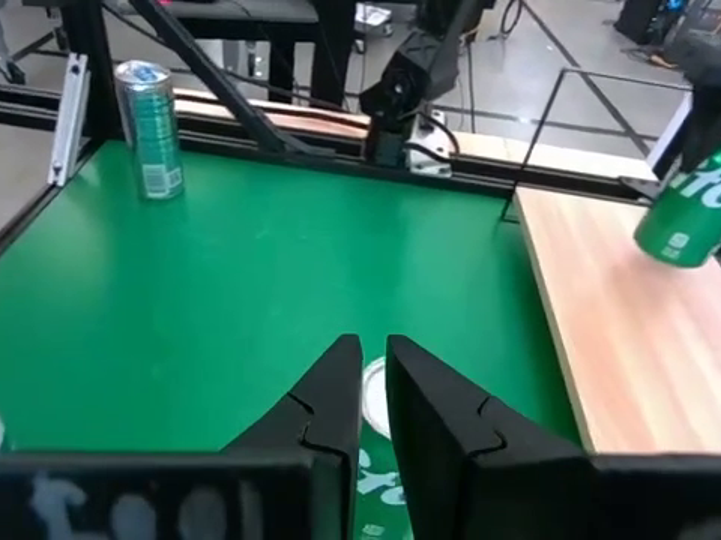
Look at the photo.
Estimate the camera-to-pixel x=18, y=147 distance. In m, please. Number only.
2.07
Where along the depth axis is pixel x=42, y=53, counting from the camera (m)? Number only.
2.79
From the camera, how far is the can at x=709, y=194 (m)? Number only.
0.42
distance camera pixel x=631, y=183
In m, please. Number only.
0.69
